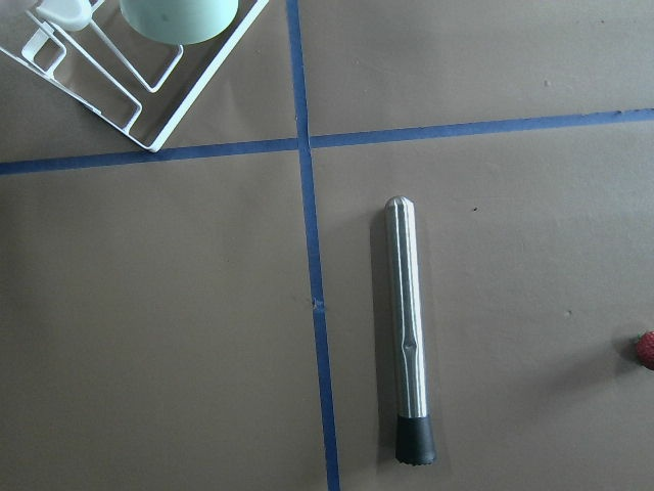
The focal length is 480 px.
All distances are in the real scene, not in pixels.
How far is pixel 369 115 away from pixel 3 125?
0.30 m

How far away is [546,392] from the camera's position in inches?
15.35

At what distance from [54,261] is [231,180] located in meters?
0.16

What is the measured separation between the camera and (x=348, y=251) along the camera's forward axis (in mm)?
390

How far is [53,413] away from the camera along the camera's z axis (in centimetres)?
38.2

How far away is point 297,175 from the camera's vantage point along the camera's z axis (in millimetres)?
391

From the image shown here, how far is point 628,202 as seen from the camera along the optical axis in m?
0.39

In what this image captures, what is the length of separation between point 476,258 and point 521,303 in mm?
52

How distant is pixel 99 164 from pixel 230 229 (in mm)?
119

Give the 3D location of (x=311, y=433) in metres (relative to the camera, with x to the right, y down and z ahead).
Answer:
(-0.013, 0.150, 0.386)

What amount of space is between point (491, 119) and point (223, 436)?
1.115 ft

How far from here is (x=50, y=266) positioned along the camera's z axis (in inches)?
15.16

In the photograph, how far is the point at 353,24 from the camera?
15.49 inches

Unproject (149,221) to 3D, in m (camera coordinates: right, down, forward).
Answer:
(-0.145, -0.022, 0.387)

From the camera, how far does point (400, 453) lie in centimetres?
36.9

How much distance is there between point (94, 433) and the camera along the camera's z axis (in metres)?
0.38

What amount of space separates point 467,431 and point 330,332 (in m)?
0.14

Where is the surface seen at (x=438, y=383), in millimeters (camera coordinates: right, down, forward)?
(91, 110, 389)
